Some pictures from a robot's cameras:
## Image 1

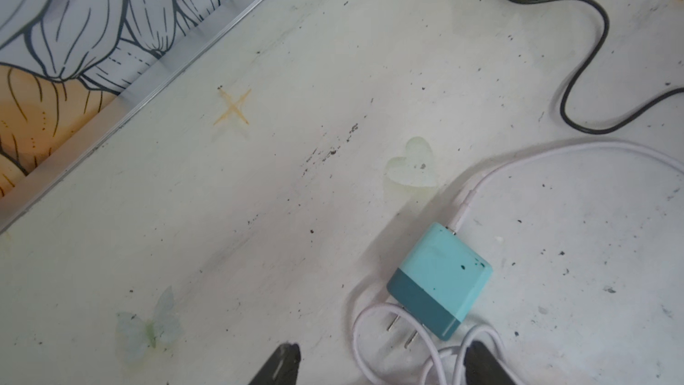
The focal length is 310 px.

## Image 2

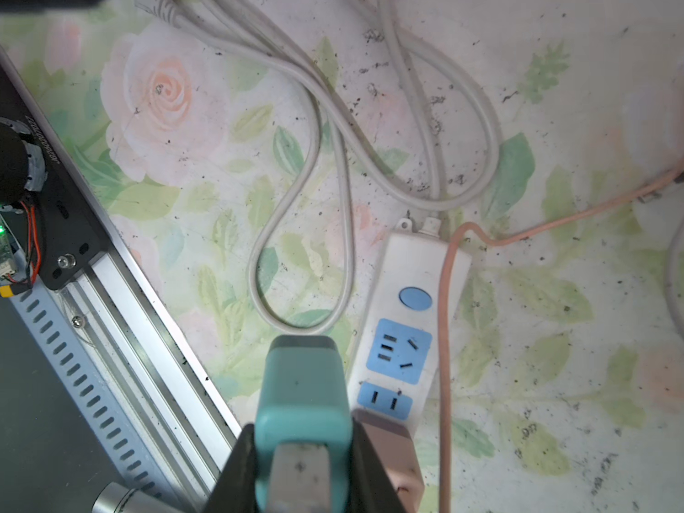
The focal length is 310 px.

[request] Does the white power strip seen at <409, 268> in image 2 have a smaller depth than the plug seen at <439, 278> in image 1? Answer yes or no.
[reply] No
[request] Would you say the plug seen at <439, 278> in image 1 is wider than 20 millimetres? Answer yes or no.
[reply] Yes
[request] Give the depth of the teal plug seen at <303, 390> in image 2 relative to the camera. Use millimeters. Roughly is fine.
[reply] 87 millimetres
